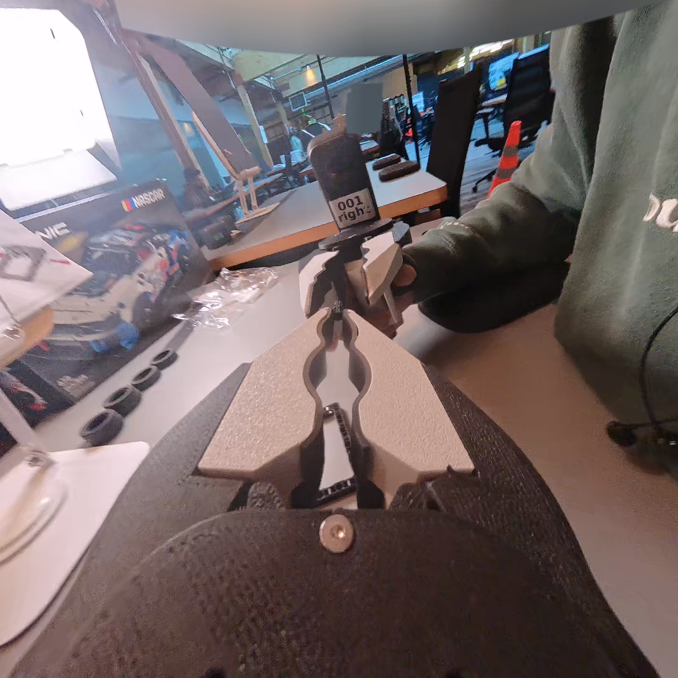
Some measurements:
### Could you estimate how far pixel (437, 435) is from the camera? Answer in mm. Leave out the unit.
72

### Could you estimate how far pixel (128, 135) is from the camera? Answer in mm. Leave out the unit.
4059

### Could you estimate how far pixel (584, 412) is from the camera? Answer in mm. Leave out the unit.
213

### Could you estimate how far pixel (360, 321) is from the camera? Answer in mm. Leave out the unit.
121

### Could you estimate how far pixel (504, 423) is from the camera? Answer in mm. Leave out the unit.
226

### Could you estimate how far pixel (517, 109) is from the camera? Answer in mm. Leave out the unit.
2663

